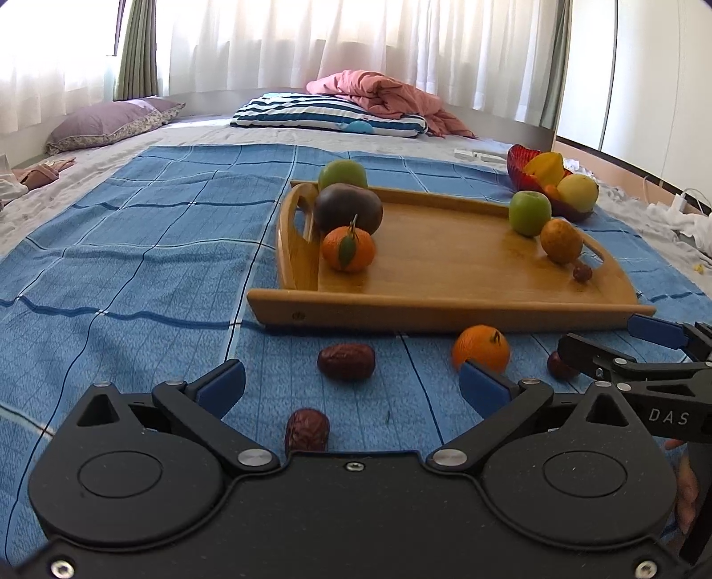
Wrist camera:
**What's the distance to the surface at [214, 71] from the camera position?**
130.2 centimeters.

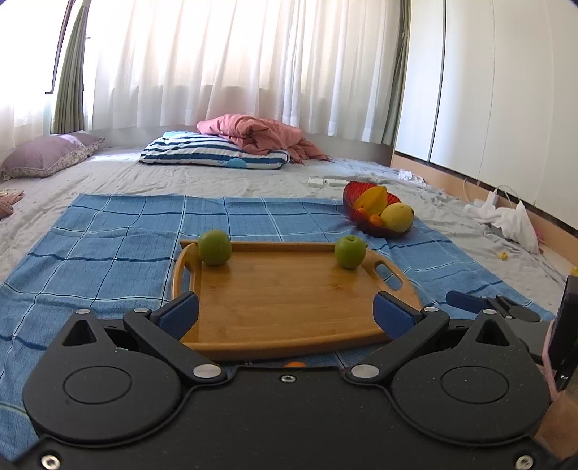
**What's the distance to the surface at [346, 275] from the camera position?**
45.7 centimeters.

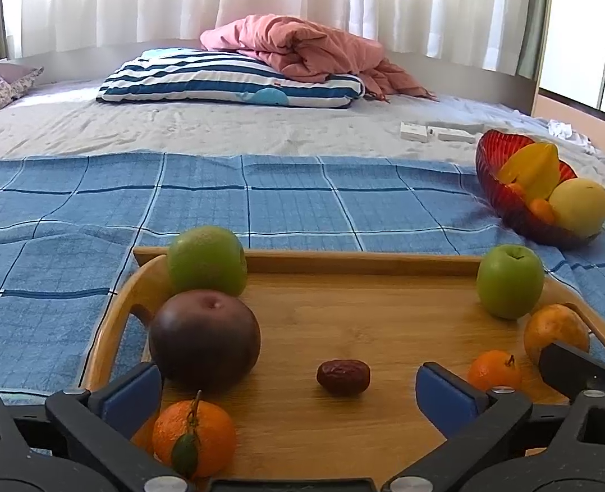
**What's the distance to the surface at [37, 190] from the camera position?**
42.9 centimeters.

